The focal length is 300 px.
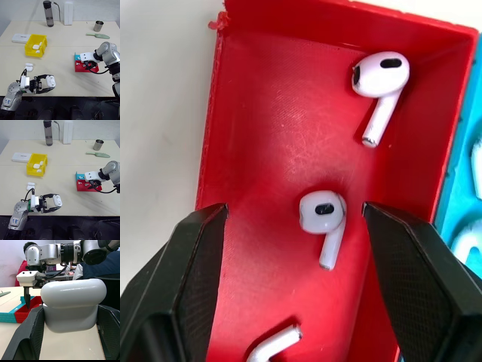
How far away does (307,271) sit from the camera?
0.130 metres

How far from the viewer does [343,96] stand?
11.9 centimetres

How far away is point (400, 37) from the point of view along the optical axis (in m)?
0.100

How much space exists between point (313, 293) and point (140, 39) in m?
0.127

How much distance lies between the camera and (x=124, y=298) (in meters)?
0.059

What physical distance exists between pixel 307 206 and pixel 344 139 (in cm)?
3.1

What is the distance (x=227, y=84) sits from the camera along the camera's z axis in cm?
11.1

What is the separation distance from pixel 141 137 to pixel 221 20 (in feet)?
0.185

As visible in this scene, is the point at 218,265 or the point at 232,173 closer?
the point at 218,265

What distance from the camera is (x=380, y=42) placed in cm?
10.6

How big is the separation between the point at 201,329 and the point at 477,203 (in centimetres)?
11.9

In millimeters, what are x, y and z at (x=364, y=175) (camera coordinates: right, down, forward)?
(26, -2, 125)

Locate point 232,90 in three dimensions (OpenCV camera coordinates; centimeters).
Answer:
(-2.6, -3.5, 11.1)

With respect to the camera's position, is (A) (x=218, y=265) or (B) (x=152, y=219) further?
(B) (x=152, y=219)

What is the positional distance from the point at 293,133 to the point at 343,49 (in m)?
0.037

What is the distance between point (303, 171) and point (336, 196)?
17 mm

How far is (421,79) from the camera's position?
11.3cm

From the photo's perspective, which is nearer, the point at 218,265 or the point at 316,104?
the point at 218,265

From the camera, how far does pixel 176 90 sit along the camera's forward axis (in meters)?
0.114

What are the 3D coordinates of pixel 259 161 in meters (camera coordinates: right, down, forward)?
(-0.016, -0.008, 0.118)

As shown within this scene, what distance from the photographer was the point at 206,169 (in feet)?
0.384
